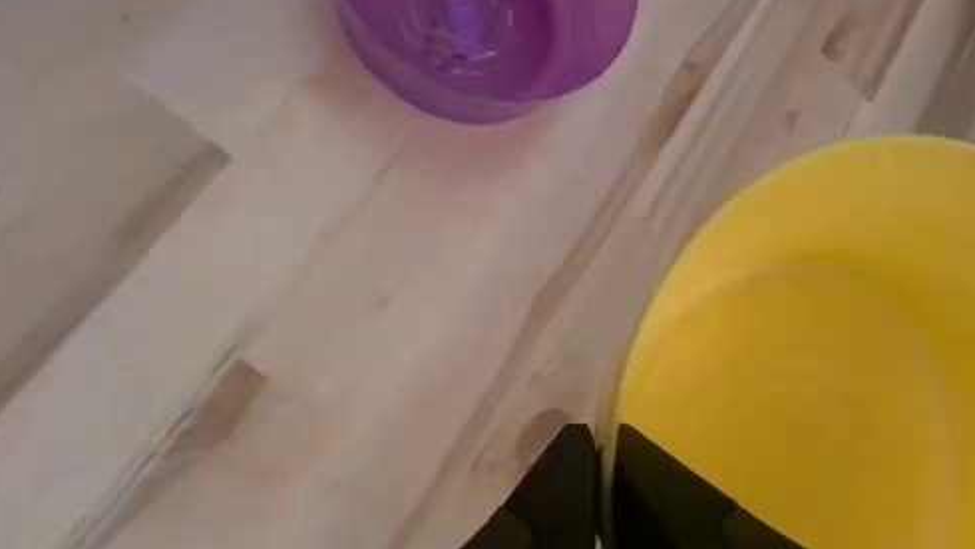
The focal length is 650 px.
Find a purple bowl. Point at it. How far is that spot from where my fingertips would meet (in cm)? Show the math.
Where the fingertips would meet: pixel (606, 449), depth ~ 10.9 cm
Purple bowl: pixel (480, 46), depth ~ 27.3 cm
Forward = object depth - fingertip depth = 27.3 - 10.9 = 16.4 cm
Right of the fingertips ~ -3.7 cm
Down from the fingertips ~ -14.2 cm
Total distance = sqrt(forward**2 + right**2 + down**2) = sqrt(16.4**2 + (-3.7)**2 + (-14.2)**2) = 22.0 cm
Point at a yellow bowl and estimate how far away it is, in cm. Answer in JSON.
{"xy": [896, 372], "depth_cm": 14.7}
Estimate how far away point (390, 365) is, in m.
0.247
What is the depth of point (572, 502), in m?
0.075
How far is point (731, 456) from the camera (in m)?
0.136
